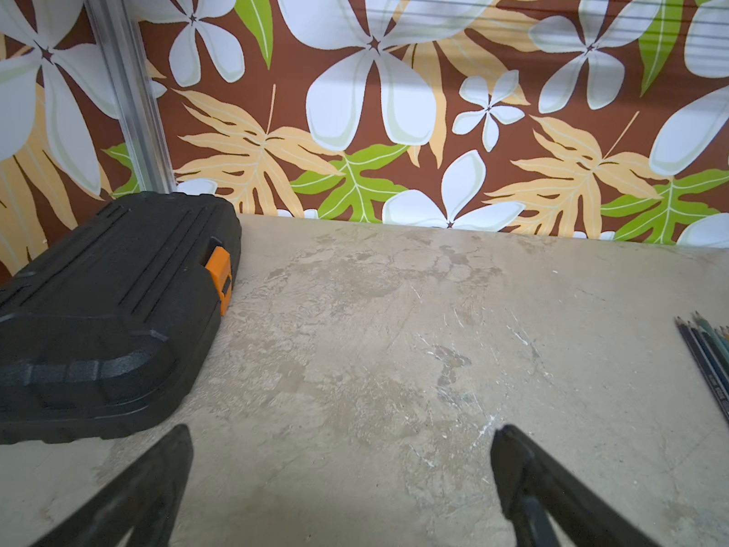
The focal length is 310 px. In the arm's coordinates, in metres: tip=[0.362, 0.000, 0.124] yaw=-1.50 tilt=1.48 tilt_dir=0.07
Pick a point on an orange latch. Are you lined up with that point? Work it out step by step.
Orange latch: at (218, 265)
Going straight down, the gripper lands: below the picture
Error right in the picture ≈ -0.109 m
Error up in the picture ≈ 0.181 m
Picture right, in the arm's axes = (cos(yaw), sin(yaw)) = (cos(-1.50), sin(-1.50)) = (0.071, -0.997)
Picture up, in the arm's axes = (-sin(yaw), cos(yaw)) = (0.997, 0.071)
Move = error right × picture right + error up × picture up = -0.109 × (0.071, -0.997) + 0.181 × (0.997, 0.071) = (0.173, 0.122) m
Goal = tip + move = (0.362, 0.000) + (0.173, 0.122) = (0.535, 0.122) m
Distance to move = √(0.173² + 0.122²) = 0.212 m
Lined up (within 0.02 m)? 0.212 ≥ 0.02, so no
